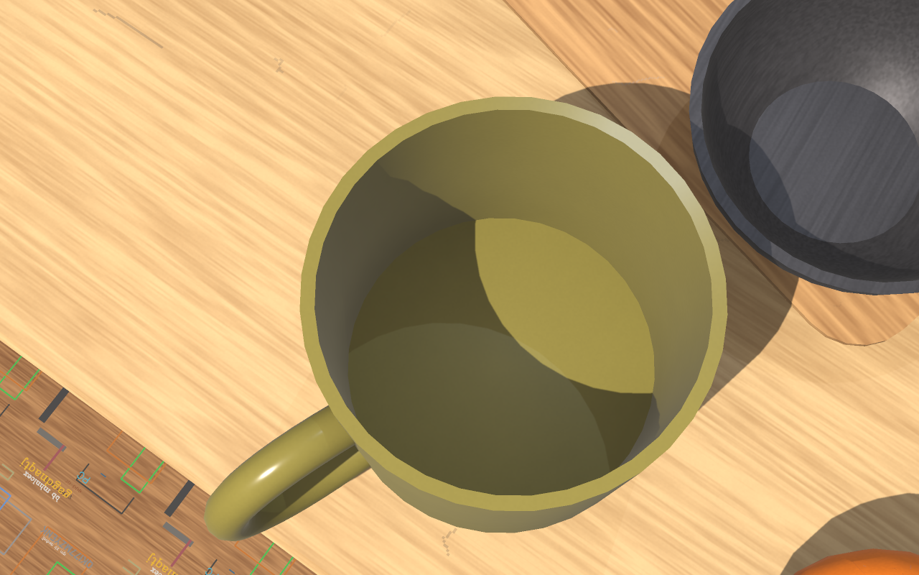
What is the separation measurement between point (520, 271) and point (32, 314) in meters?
0.132

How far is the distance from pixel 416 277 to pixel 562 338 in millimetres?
42

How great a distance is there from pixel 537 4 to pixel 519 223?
0.219 feet

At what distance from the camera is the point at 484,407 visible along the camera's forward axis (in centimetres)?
30.9

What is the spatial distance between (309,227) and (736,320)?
0.118 m

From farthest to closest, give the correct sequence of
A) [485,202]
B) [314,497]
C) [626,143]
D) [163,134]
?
[163,134]
[485,202]
[314,497]
[626,143]

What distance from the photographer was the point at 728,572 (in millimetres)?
302

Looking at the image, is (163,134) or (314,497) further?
(163,134)

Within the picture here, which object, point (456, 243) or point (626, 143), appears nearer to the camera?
point (626, 143)

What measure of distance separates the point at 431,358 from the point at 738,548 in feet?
0.305

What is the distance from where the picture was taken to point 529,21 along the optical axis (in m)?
0.339

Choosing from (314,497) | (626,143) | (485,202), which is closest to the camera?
(626,143)

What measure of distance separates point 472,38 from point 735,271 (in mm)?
99

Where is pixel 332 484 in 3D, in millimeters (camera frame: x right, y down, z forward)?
(-31, 48, 286)

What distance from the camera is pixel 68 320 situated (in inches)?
12.55

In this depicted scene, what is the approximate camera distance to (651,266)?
0.945 ft

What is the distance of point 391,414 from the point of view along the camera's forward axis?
308 millimetres

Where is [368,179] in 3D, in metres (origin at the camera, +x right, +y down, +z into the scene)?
(-0.019, -0.023, 0.252)

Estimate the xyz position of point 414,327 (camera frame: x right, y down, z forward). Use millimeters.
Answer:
(-12, 11, 314)

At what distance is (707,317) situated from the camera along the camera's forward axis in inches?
9.61

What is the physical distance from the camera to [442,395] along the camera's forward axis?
0.309 meters

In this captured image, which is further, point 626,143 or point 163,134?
point 163,134

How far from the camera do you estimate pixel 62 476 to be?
3.977 ft
